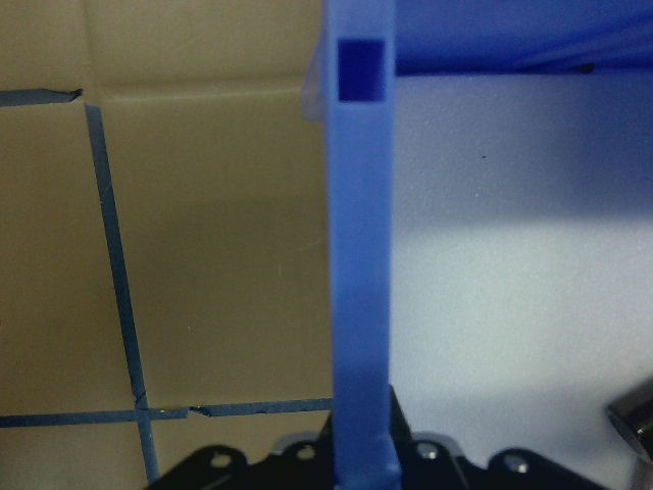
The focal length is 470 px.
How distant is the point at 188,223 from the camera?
1.093 ft

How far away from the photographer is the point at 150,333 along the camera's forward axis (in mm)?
350

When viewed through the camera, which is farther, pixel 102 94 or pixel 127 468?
pixel 127 468

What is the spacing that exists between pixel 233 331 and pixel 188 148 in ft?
0.445

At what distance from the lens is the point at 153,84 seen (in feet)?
1.027

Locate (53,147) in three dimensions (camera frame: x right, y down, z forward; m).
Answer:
(-0.189, -0.066, 0.320)

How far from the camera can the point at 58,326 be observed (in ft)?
1.140

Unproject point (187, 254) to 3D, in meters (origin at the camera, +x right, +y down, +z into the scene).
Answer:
(-0.103, 0.007, 0.338)

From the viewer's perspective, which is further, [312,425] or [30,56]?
[312,425]

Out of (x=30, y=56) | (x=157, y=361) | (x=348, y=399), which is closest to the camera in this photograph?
(x=348, y=399)

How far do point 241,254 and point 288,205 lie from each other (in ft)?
0.161

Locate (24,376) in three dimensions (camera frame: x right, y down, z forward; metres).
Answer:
(-0.231, 0.100, 0.356)

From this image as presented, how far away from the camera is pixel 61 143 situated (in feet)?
1.049

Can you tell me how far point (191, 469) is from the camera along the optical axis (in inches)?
4.22

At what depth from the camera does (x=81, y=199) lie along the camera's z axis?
32.8 centimetres

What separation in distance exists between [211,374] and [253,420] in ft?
0.162

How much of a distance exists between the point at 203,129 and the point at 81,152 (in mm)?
85

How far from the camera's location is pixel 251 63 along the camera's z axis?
312mm

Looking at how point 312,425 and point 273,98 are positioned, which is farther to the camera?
point 312,425

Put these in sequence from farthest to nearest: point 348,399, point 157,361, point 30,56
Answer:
point 157,361, point 30,56, point 348,399

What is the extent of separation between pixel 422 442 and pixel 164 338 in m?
0.274

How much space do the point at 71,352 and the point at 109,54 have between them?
0.216 meters

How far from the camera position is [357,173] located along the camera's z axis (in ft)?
0.308
